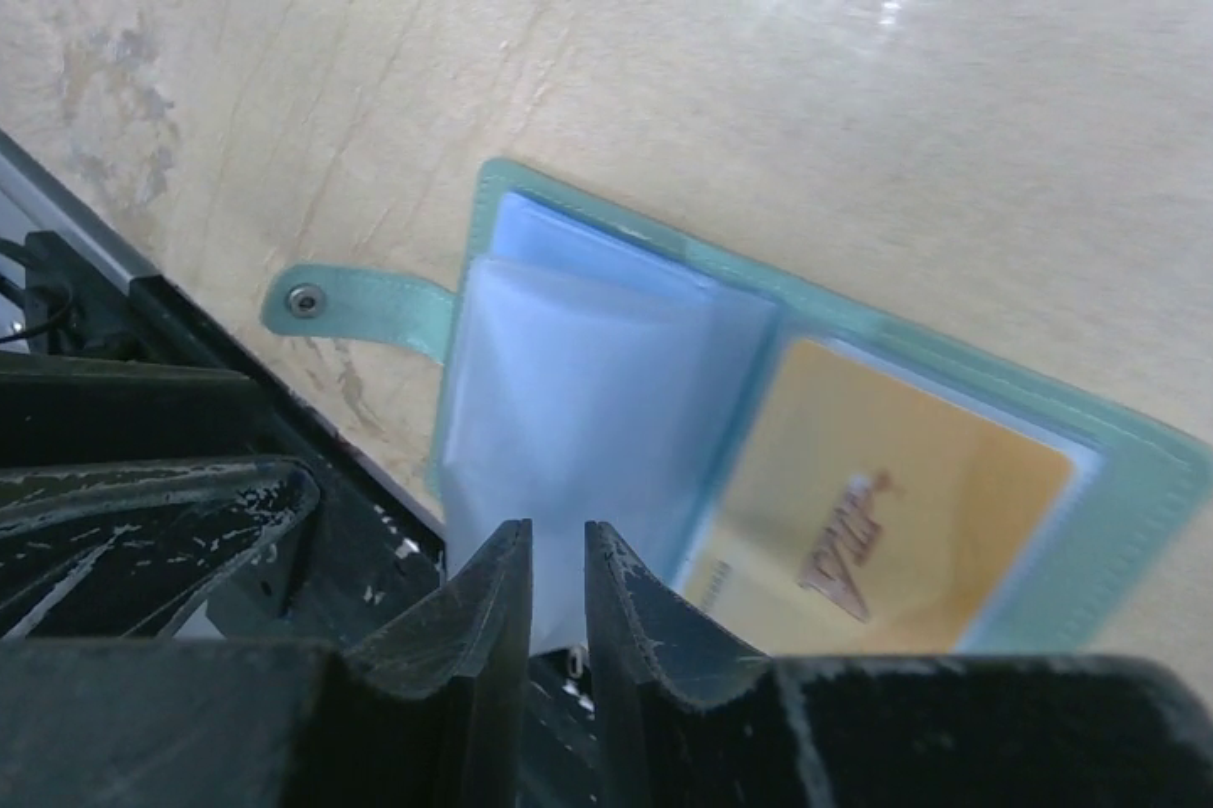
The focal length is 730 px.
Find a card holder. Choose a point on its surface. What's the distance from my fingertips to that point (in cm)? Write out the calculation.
Where the fingertips would meet: pixel (555, 544), depth ≈ 14.8 cm
Card holder: pixel (954, 526), depth ≈ 14.3 cm
Forward = object depth - fingertip depth = 14.3 - 14.8 = -0.5 cm
Right of the fingertips ≈ 7.9 cm
Down from the fingertips ≈ -0.4 cm
Distance = √(forward² + right² + down²) = √((-0.5)² + 7.9² + (-0.4)²) = 7.9 cm
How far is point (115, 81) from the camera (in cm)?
27.2
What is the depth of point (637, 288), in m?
0.17
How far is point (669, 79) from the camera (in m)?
0.15
